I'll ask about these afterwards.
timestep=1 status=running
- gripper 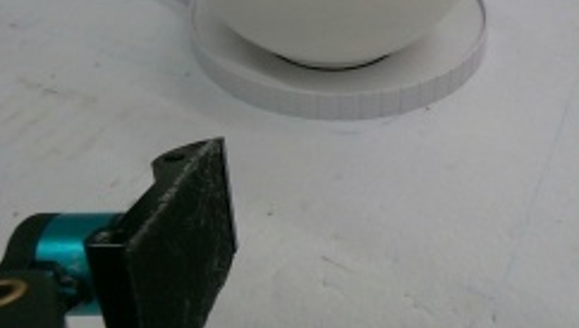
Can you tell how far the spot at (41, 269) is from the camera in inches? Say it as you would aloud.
three inches

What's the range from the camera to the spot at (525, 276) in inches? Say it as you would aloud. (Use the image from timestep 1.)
seven inches

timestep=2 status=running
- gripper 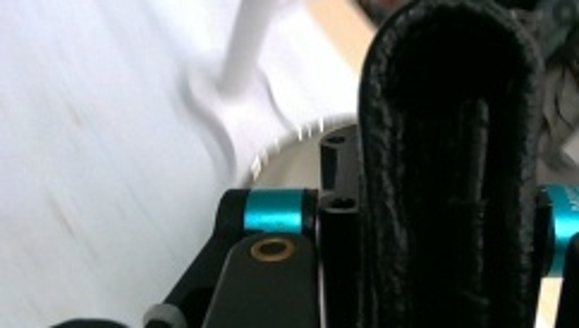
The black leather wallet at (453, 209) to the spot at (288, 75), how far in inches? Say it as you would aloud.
fourteen inches

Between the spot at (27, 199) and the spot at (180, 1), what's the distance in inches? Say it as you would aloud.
eight inches

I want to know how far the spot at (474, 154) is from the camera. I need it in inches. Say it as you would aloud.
three inches

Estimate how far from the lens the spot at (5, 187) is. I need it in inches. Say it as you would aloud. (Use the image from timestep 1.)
nine inches

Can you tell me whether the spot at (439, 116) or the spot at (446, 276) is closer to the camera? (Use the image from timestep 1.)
the spot at (446, 276)

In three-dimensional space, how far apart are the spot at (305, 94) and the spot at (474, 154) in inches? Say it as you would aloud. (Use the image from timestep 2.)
thirteen inches

